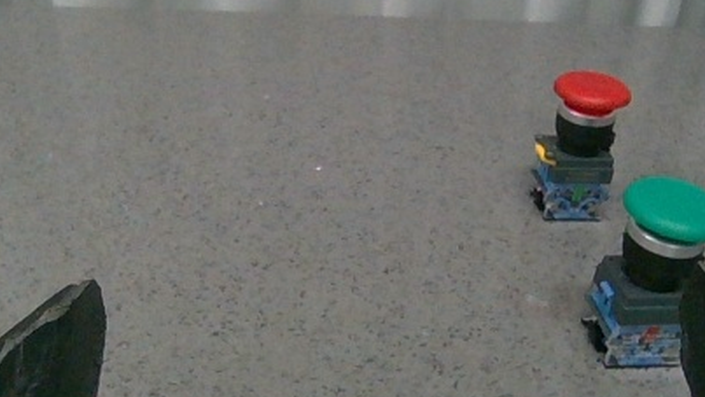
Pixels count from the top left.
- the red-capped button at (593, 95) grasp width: 1.4 inches
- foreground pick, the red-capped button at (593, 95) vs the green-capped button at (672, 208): the green-capped button
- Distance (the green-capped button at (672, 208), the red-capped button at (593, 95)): 4.0 inches
